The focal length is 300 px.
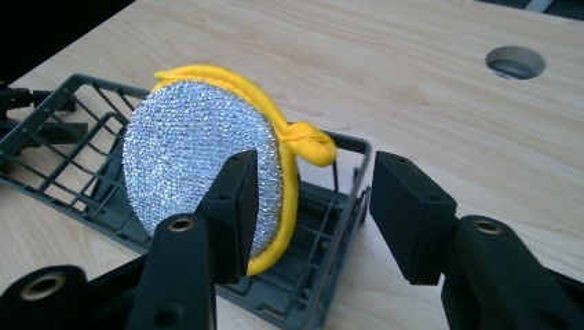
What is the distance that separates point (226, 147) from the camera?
14.6cm

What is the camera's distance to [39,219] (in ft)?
0.94

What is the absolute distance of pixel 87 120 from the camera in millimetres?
361

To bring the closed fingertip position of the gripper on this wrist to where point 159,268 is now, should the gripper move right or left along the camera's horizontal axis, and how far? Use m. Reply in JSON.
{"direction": "left", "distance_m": 0.034}

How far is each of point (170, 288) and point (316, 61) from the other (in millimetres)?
323

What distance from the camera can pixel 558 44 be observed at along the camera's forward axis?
289 millimetres

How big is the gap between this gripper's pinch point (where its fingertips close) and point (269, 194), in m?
0.03

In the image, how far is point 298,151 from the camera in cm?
12.8

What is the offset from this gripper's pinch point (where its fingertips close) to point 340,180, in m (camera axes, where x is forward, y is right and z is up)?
(0.140, 0.033, -0.007)

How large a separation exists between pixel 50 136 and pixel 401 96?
0.35 metres

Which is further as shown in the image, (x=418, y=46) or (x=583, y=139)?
(x=418, y=46)

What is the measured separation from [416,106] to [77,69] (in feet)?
1.48

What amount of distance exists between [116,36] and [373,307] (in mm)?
503

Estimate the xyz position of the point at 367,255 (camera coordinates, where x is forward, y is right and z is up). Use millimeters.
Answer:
(215, 54, -65)

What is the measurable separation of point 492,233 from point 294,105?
257 millimetres

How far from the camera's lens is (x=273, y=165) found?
13.8 centimetres

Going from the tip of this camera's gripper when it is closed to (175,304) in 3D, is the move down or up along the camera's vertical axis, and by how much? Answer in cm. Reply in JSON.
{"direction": "down", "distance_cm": 1.7}

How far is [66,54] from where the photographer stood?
0.45 meters

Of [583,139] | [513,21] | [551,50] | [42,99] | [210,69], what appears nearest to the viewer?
[210,69]

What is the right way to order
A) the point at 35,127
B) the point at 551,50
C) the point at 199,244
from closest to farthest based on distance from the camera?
the point at 199,244 < the point at 35,127 < the point at 551,50

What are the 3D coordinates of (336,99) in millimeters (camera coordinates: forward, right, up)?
(302, 46, 66)

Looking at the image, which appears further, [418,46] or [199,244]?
[418,46]

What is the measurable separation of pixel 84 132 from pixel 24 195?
86mm

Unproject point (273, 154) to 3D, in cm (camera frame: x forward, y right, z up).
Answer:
(13.8, -0.8, 0.5)

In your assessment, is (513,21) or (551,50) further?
(513,21)

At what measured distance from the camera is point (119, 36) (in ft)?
1.48

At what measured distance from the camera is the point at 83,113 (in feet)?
1.22
